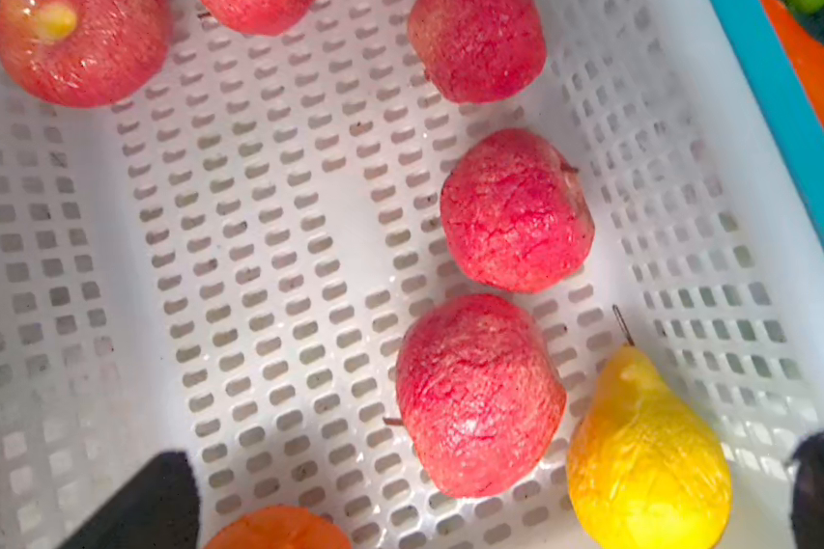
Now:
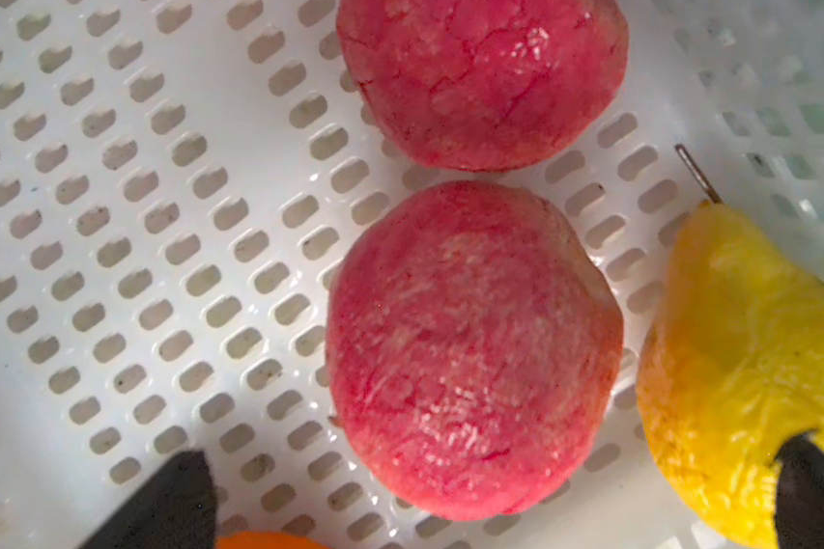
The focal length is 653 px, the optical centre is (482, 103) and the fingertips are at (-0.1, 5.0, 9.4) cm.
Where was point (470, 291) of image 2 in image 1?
[489, 344]
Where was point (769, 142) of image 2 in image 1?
[664, 312]
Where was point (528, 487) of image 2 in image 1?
[498, 469]
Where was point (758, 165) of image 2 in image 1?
[658, 328]
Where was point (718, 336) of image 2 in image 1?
[617, 411]
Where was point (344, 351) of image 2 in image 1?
[413, 365]
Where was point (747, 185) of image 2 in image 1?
[652, 341]
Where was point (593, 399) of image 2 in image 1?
[542, 428]
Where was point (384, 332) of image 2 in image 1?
[440, 356]
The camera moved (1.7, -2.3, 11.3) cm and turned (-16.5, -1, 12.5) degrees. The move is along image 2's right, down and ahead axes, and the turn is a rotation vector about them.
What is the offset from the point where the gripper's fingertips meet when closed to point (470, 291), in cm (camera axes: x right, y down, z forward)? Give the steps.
Same point in image 1: (489, 344)
Lens distortion: small, but non-square pixels can throw off triangulation
Depth by eye ≈ 11.2 cm
Right of the camera ≈ -0.2 cm
Down from the camera ≈ 3.0 cm
Offset = (right, down, depth) − fingertips = (-0.2, 3.0, 11.2) − (-0.1, 5.0, 9.4) = (-0.1, -2.0, 1.8) cm
If I closed now, would that point be between the fingertips? no
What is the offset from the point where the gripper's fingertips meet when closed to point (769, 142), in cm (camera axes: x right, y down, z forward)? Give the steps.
Same point in image 1: (664, 312)
Lens distortion: small, but non-square pixels can throw off triangulation
Depth by eye ≈ 13.7 cm
Right of the camera = (x − centre x) × depth / focal length = (769 − 482) × 13.7 / 653 = 6.0 cm
Down from the camera = (y − centre y) × depth / focal length = (142 − 103) × 13.7 / 653 = 0.8 cm
Offset = (right, down, depth) − fingertips = (6.0, 0.8, 13.7) − (-0.1, 5.0, 9.4) = (6.1, -4.2, 4.3) cm
If I closed now, would that point be between the fingertips? no
